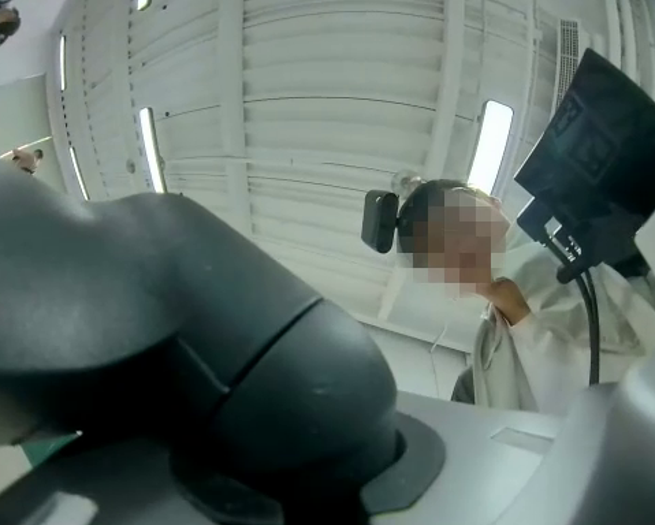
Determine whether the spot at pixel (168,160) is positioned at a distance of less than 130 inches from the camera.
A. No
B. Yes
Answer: B. Yes
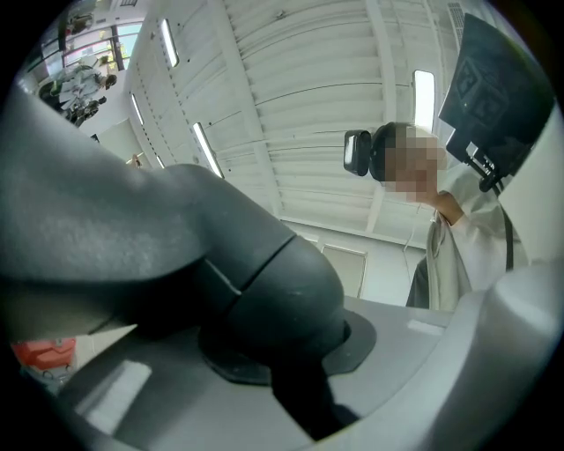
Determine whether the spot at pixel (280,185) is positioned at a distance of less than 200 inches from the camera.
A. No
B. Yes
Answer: B. Yes
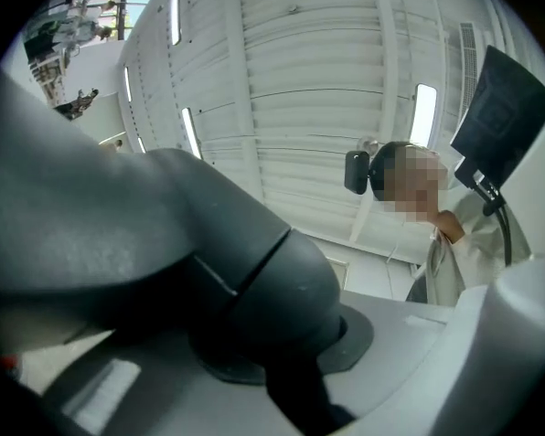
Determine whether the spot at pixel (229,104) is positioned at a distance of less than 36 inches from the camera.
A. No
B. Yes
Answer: A. No
